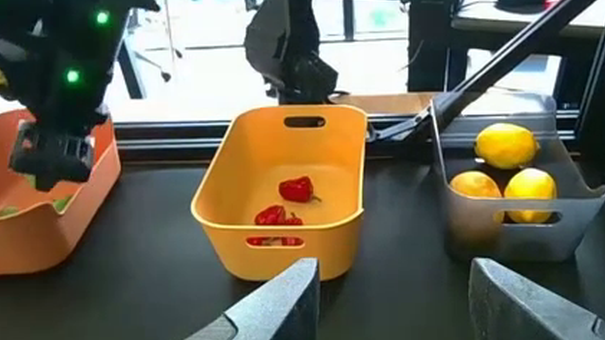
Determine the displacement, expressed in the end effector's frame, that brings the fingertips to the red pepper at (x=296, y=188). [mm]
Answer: Move the gripper 75 mm left, 103 mm down and 368 mm forward.
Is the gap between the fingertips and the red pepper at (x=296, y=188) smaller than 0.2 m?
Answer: no
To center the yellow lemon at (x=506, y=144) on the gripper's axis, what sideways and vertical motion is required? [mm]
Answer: Move 150 mm right and 61 mm down.
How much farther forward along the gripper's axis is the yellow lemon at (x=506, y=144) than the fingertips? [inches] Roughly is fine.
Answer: Approx. 16 in.
